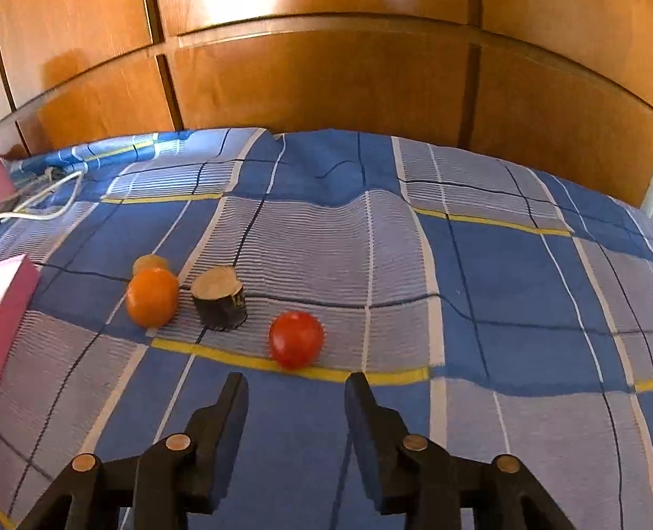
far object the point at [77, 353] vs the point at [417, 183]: The point at [417, 183].
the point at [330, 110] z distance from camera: 0.371 m.
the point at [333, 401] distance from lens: 0.148 m.
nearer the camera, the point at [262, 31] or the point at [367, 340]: The point at [367, 340].
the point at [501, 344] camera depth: 0.169 m.
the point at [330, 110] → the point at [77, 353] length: 0.369 m.
